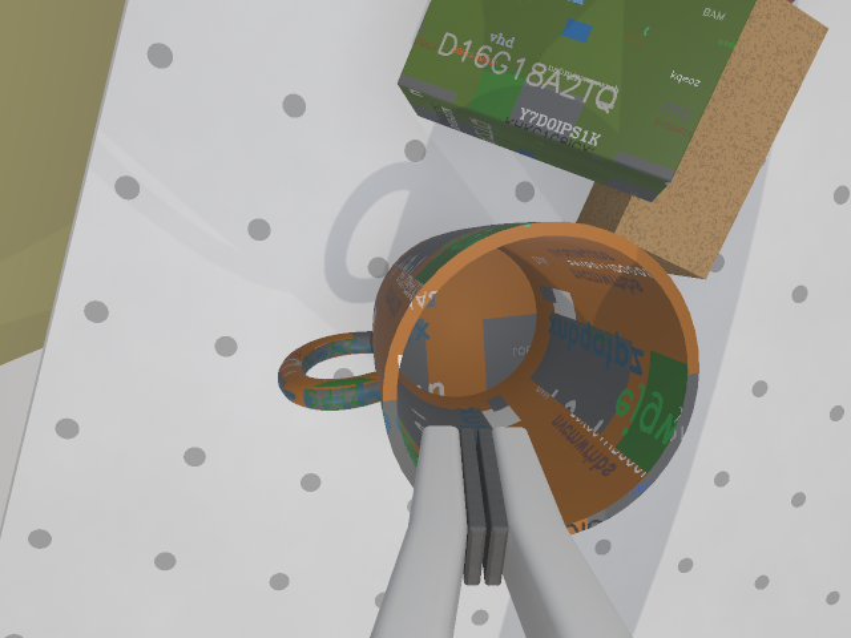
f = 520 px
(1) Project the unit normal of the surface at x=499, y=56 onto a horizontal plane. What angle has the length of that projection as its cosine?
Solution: About 66 degrees
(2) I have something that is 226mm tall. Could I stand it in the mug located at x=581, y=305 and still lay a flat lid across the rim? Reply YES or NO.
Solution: NO
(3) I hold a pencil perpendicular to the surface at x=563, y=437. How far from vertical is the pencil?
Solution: About 88 degrees
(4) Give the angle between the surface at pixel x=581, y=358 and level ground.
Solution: About 88 degrees
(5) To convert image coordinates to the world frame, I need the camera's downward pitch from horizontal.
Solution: About 76 degrees
